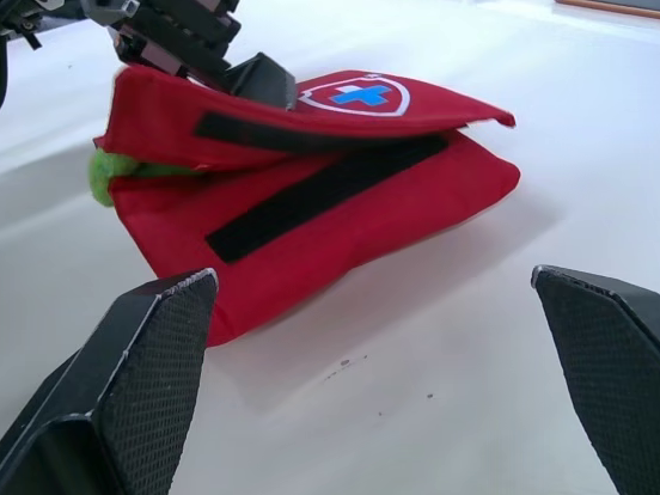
Work out which of the point at 147,452 and the point at 196,202 is closer to the camera.
A. the point at 147,452 B. the point at 196,202
A

Checking: how far is the point at 634,22 from my camera right now?
A. 87.9 centimetres B. 43.7 centimetres
B

Now find how far the point at 147,452 is from the point at 196,202.
A. 65.1 centimetres B. 17.6 centimetres C. 125.4 centimetres D. 33.8 centimetres
B

hey which is further back, the point at 105,201 or the point at 584,5
A. the point at 584,5 B. the point at 105,201
A

Checking: how far is the point at 260,164 from my camera right now?
A. 14.0 centimetres B. 22.8 centimetres
B

need distance the point at 634,22 to the point at 105,201
A. 25.1 centimetres B. 48.3 centimetres
B

